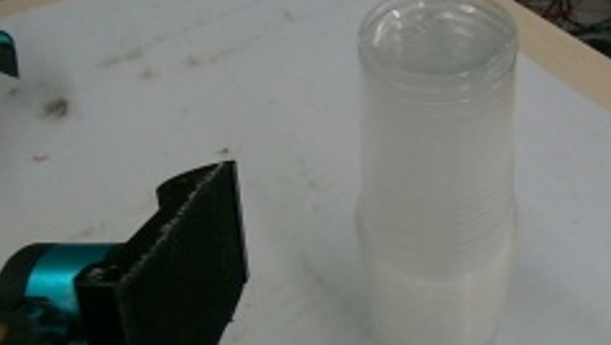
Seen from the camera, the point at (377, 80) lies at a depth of 16.8 cm.
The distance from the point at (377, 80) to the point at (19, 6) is 58.5 cm.
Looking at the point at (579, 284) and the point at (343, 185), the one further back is the point at (343, 185).
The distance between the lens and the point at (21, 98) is 49.4 cm.
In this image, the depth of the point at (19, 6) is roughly 63.6 cm.
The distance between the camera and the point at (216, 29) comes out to 52.5 cm.
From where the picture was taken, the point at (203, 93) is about 46.5 cm away.
